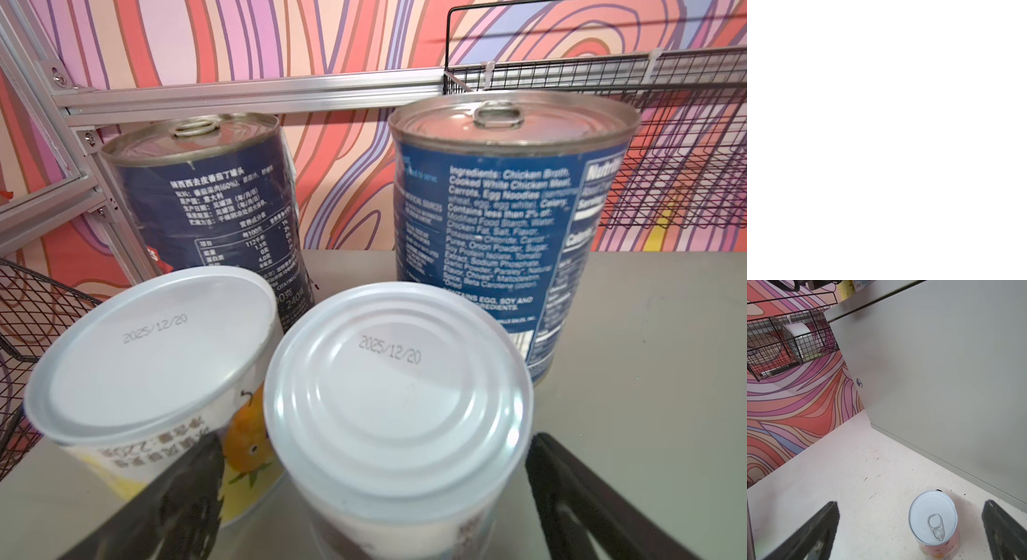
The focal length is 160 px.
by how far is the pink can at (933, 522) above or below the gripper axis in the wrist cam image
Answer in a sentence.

In the gripper's frame, the pink can at (933, 522) sits relative to its pointing line, up or down, at 5.6 inches down.

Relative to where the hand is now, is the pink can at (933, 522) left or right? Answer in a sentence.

In the photo, the pink can at (933, 522) is found to the right of the gripper.

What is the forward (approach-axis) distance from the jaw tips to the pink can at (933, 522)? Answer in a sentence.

The gripper's remaining advance to be level with the pink can at (933, 522) is 3.1 inches.

